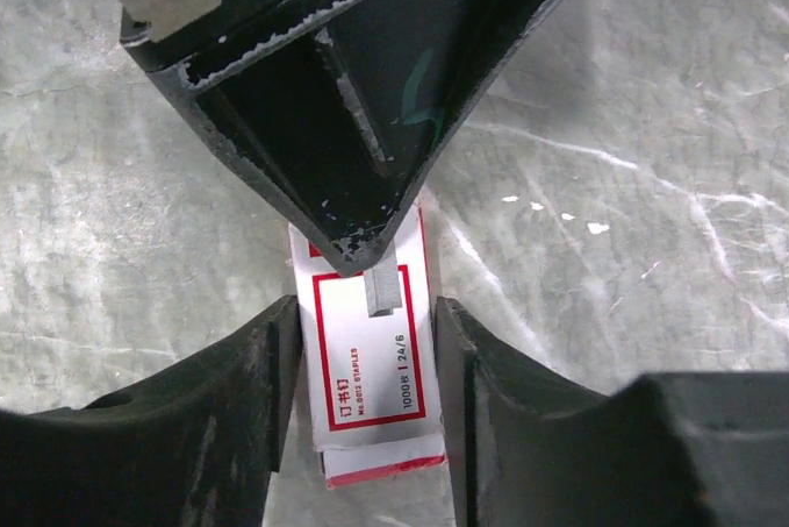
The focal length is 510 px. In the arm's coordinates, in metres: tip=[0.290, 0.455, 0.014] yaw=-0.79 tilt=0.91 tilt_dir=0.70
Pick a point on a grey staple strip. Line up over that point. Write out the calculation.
Grey staple strip: at (382, 289)
Where the gripper would land: (367, 308)
Offset right in the image ≈ 0.004 m
Offset up in the image ≈ 0.006 m
Image right, in the arm's axes = (cos(yaw), sin(yaw)) = (cos(-0.79), sin(-0.79)) = (0.704, -0.710)
Image up, in the arm's axes = (-sin(yaw), cos(yaw)) = (0.710, 0.704)
Move = offset right * image right + offset up * image up = 0.004 * (0.704, -0.710) + 0.006 * (0.710, 0.704) = (0.007, 0.001) m
New position = tip + move = (0.290, 0.455) + (0.007, 0.001) = (0.297, 0.456) m
Distance to move = sqrt(0.007^2 + 0.001^2) = 0.007 m
Already lined up (within 0.02 m)? 0.007 < 0.02, so yes
